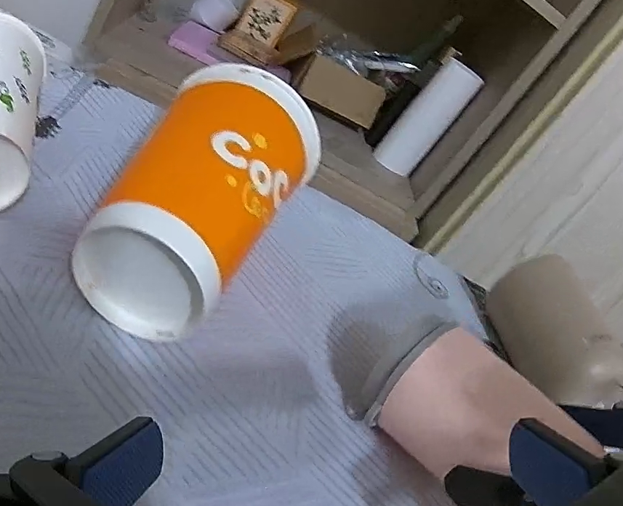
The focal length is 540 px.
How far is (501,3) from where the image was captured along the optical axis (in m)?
0.72

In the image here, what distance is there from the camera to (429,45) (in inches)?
31.78

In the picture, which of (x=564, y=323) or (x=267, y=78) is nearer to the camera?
(x=267, y=78)

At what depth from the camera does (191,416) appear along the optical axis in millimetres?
208

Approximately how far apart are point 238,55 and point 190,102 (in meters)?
0.48

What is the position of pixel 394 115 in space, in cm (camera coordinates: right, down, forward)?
(11.5, -19.6, 74.5)

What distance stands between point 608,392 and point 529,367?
6.3cm

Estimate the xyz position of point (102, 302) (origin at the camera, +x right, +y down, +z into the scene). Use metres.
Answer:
(-0.087, 0.019, 0.212)

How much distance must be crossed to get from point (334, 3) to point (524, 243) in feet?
1.57

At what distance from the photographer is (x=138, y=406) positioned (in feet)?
0.65

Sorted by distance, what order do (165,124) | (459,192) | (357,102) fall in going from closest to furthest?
(165,124) < (459,192) < (357,102)

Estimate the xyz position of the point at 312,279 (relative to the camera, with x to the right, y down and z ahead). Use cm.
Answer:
(0.0, 1.5, 31.8)

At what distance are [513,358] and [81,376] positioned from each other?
29.2 centimetres

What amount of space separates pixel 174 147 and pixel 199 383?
10.0 cm

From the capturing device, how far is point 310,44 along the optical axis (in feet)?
2.46

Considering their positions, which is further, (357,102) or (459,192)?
(357,102)

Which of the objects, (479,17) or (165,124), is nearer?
(165,124)

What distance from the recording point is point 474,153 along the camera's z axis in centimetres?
66.6

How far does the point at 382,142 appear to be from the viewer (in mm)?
742

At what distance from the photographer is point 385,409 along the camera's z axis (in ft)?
0.77

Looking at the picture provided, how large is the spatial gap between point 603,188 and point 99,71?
634 mm

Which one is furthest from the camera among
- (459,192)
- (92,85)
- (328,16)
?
(328,16)

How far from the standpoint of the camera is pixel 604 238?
0.65 m
